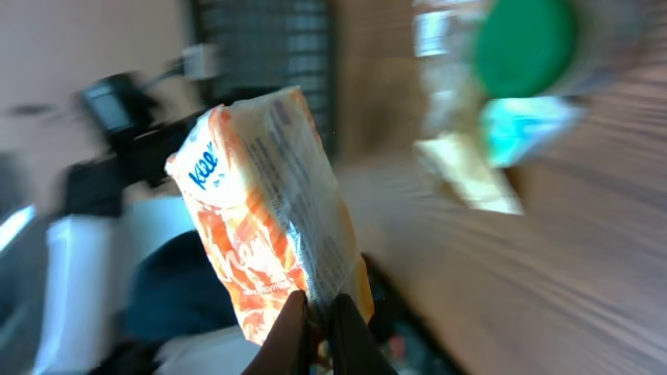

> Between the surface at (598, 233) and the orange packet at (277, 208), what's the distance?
Approximately 27.3 centimetres
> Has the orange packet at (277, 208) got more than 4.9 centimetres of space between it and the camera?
Yep
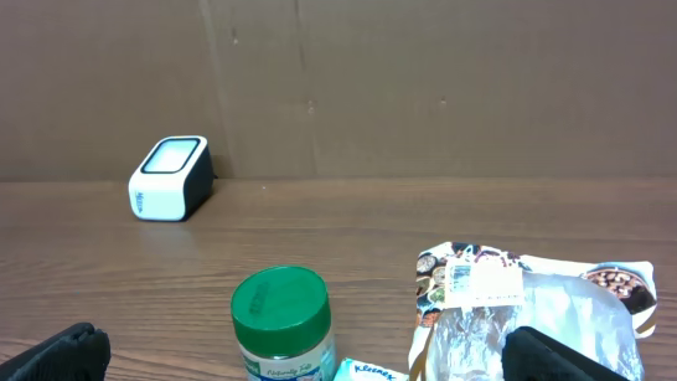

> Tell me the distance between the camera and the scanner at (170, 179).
Approximately 54.0 centimetres
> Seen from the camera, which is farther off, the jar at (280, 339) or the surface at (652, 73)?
The surface at (652, 73)
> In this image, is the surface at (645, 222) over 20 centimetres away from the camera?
Yep
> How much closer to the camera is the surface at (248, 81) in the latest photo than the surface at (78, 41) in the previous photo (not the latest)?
50.4 centimetres
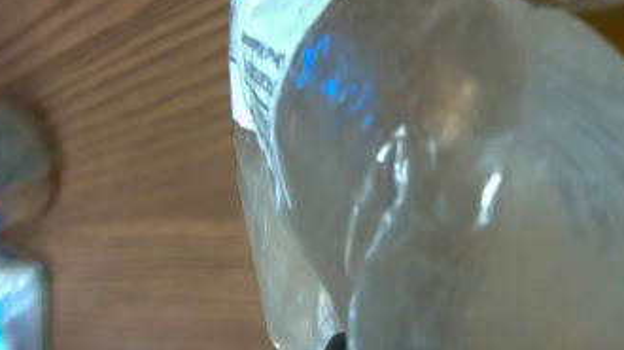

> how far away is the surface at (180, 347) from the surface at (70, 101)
Approximately 14.0 centimetres
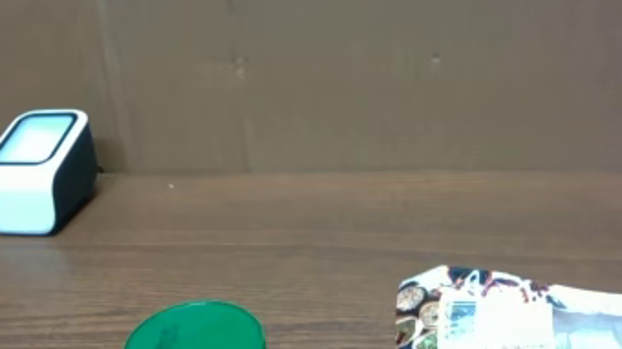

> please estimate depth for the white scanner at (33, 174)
Approximately 52.8 centimetres
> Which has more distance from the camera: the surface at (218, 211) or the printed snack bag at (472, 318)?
The surface at (218, 211)
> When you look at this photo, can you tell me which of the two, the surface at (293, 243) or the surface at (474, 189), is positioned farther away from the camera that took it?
The surface at (474, 189)
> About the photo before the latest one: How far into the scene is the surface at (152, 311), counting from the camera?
Approximately 34.5 centimetres
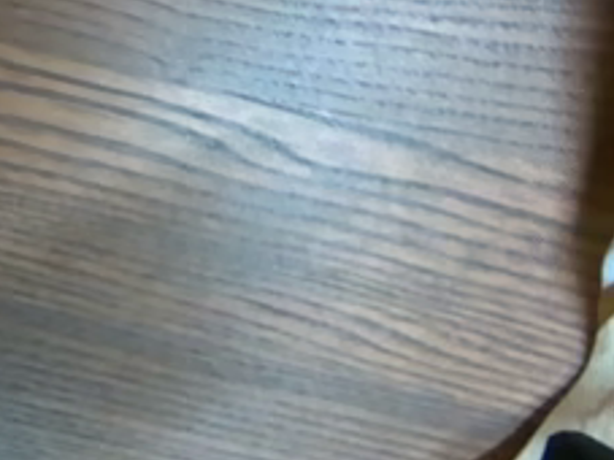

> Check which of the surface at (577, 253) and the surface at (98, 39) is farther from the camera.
The surface at (577, 253)
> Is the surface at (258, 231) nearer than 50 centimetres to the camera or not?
Yep
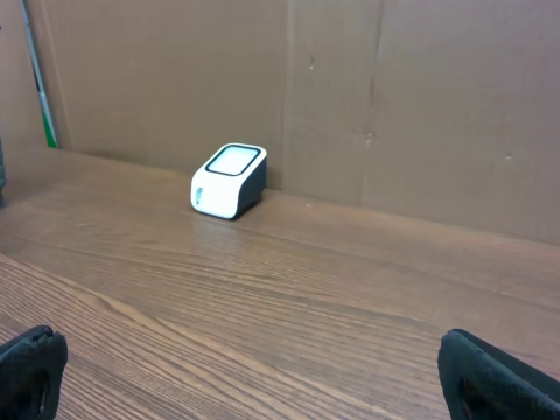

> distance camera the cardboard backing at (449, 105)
Approximately 54.7 centimetres
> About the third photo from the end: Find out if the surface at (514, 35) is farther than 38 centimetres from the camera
Yep
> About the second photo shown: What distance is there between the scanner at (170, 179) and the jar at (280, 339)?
Approximately 37.2 centimetres
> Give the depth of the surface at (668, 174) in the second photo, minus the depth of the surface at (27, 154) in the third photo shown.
22.4 centimetres
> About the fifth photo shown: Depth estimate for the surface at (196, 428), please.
Approximately 26.2 centimetres
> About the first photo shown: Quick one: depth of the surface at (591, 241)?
Approximately 25.9 centimetres
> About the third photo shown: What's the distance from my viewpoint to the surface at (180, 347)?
Approximately 34.0 centimetres
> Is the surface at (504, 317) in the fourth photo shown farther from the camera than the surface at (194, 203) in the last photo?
Nope
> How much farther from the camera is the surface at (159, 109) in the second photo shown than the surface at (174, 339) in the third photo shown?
31.8 centimetres
